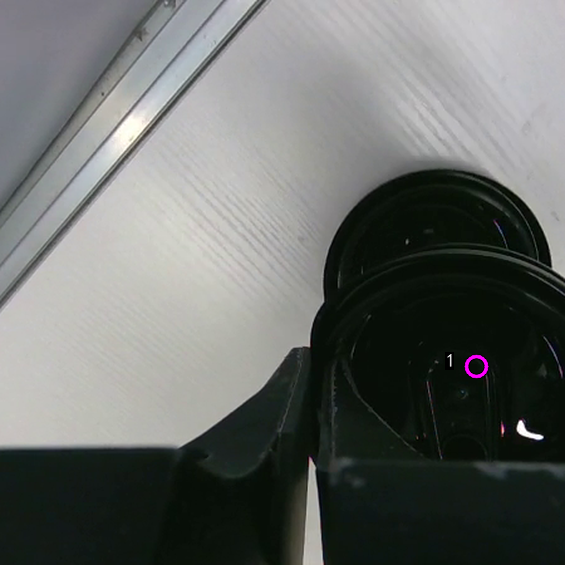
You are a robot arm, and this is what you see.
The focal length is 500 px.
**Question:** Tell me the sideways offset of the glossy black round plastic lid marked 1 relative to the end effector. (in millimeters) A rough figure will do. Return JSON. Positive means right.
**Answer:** {"right_mm": 47}

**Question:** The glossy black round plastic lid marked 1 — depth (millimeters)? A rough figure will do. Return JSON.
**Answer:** {"answer_mm": 148}

